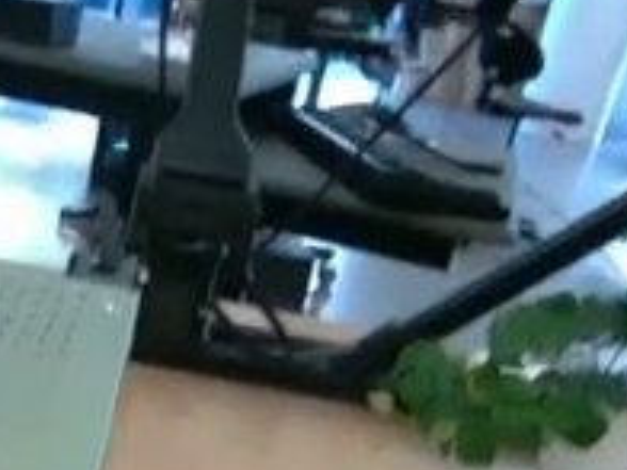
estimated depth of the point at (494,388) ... 0.706m
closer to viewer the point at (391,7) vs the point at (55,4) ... the point at (391,7)
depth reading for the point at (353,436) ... 0.730m
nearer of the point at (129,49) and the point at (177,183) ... the point at (177,183)
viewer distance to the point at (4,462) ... 0.272m
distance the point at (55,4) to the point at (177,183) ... 0.594m
